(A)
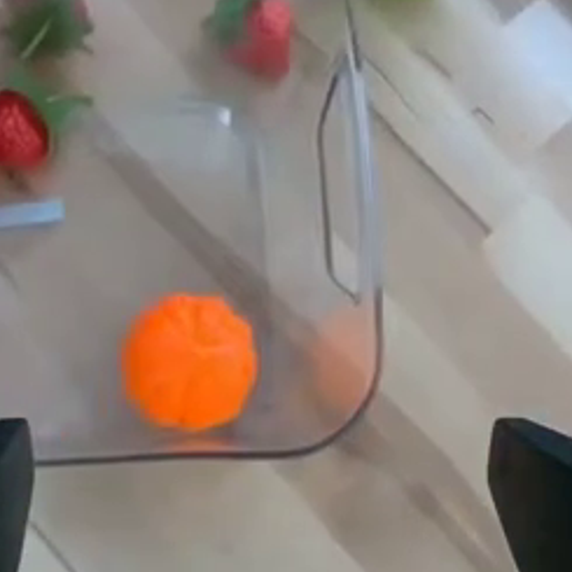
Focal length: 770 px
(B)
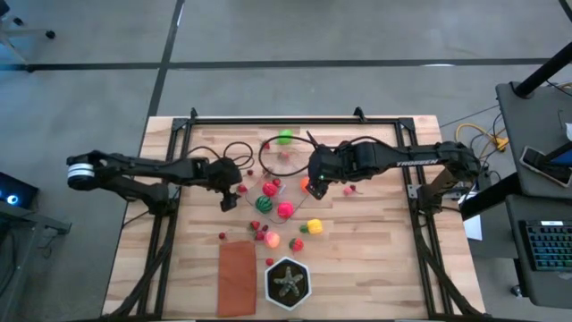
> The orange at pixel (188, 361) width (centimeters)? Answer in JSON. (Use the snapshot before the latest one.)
{"value_cm": 5.1}
